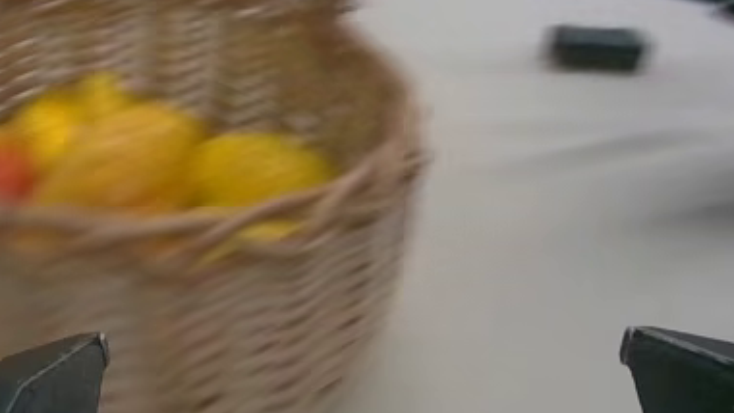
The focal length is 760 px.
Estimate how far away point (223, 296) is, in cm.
19.4
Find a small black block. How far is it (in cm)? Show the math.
Location: (599, 51)
Opposite edges: (545, 46), (649, 51)
Apparent span = sqrt((649 - 545)**2 + (51 - 46)**2) = 104 px
Real span ~ 7.5 cm
Depth = focal length * real span / apparent span = 760 * 7.5 / 104 = 54.8 cm
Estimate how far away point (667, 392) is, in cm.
9.1
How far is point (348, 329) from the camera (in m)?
0.228
